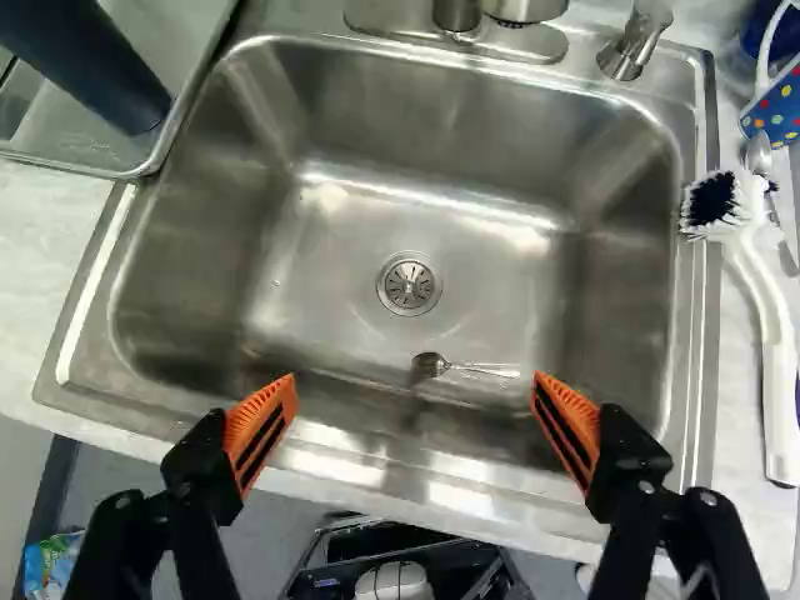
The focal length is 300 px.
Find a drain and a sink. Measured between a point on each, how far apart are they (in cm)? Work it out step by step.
Drain: at (410, 284), depth ~ 50.0 cm
Sink: at (488, 211), depth ~ 51.0 cm
Difference across the image ~ 18.3 cm
Depth difference = 51.0 - 50.0 = 1.0 cm
Distance = sqrt(difference across the image**2 + depth difference**2) = sqrt(18.3**2 + 1.0**2) = 18.3 cm
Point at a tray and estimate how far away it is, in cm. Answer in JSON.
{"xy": [76, 166], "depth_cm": 30.9}
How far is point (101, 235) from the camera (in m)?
0.299
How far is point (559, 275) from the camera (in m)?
0.479
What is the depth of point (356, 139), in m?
0.463
